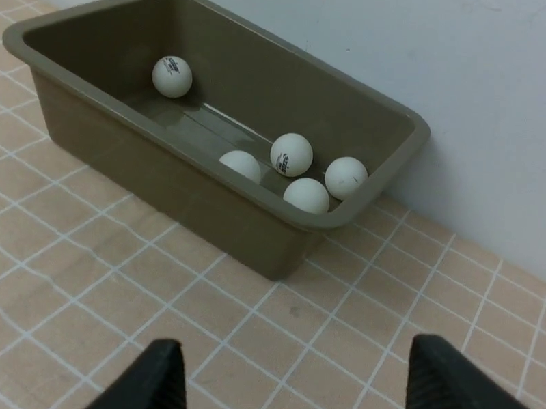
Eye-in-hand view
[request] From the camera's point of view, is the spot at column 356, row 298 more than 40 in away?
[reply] No
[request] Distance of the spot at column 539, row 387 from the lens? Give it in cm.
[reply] It's about 46.8 cm away.
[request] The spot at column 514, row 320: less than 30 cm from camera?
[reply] No
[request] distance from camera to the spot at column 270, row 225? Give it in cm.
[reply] 42.8 cm or so.
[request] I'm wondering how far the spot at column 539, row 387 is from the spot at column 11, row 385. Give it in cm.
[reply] Looks like 37.1 cm.
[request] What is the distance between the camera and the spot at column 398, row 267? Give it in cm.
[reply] Maybe 53.6 cm.
